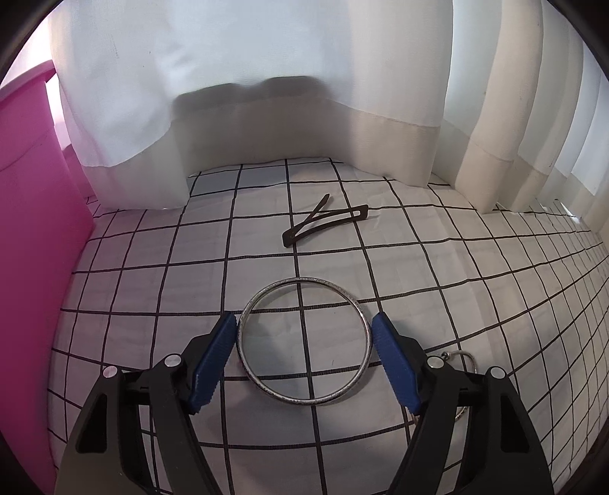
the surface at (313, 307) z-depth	5 inches.
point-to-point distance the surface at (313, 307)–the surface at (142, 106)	7 inches.
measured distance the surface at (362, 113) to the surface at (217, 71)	5 inches.
